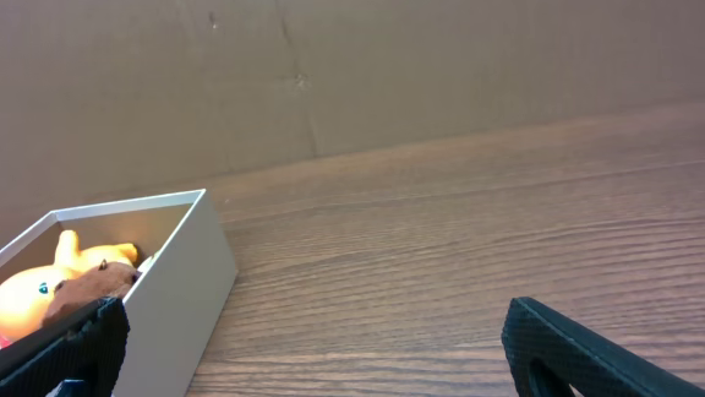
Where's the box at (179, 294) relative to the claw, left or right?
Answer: left
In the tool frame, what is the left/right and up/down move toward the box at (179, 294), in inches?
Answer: left 4.1 inches, down 5.6 inches
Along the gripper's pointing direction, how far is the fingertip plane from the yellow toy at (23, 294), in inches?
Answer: 6.4 inches
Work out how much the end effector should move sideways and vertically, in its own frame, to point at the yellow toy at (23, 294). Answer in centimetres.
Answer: left 22.1 centimetres, down 13.8 centimetres
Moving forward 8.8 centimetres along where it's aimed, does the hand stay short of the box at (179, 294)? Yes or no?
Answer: yes
